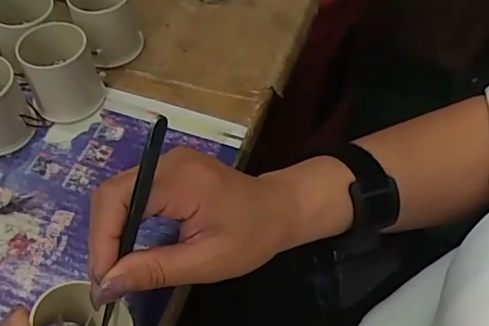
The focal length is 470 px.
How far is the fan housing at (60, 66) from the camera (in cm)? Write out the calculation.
Endpoints: (42, 23), (81, 121)
Real size ≈ 8.0 cm
Apparent size = √((81 − 42)² + (121 − 23)²) = 105 px
Depth = focal length × real size ÷ apparent size = 470 × 8.0 ÷ 105 = 35.8 cm
